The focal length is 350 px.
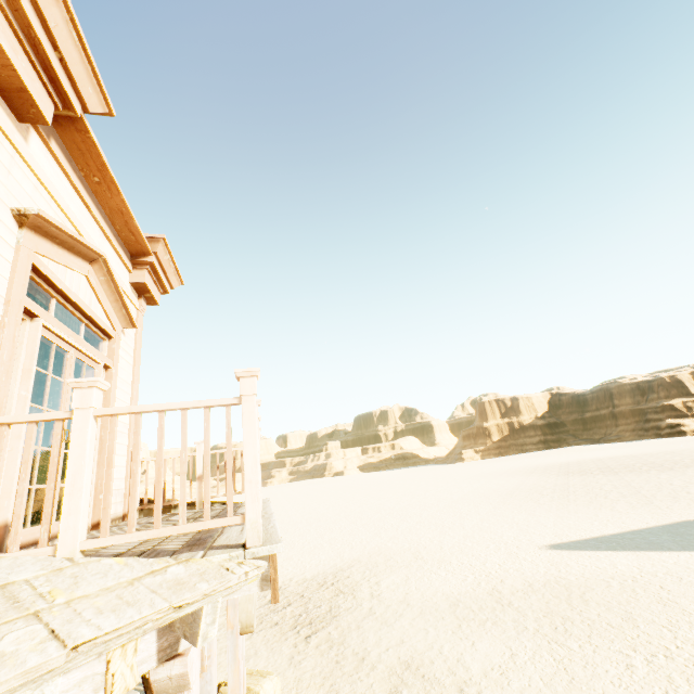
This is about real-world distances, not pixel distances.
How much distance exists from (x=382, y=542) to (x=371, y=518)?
7.67 meters

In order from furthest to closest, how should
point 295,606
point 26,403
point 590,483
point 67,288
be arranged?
1. point 590,483
2. point 295,606
3. point 67,288
4. point 26,403

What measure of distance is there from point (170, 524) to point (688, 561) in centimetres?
1358

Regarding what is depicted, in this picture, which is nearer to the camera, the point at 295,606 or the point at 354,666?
the point at 354,666

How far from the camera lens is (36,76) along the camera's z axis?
312 cm

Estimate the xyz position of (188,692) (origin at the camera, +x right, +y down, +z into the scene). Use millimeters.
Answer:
(-770, 1675, 1683)

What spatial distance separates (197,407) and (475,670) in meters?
7.56

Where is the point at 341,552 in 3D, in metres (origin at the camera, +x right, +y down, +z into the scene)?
(-0.28, 9.48, 16.00)

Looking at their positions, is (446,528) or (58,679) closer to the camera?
(58,679)

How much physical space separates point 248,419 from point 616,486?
2996 centimetres

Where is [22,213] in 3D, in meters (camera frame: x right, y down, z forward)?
(-2.90, -1.20, 3.10)

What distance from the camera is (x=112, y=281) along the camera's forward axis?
4.79 meters

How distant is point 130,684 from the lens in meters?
1.47

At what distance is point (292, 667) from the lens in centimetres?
718

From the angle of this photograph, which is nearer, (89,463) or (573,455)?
(89,463)

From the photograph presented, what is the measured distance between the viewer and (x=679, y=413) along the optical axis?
68562 mm

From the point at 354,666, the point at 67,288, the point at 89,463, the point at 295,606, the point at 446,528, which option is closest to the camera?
the point at 89,463

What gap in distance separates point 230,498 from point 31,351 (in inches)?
107

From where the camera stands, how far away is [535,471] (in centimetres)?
4222

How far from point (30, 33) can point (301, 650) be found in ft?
35.4

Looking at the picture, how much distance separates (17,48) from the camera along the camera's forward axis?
113 inches

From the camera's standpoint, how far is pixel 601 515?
53.2 feet

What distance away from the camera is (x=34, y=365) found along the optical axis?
128 inches
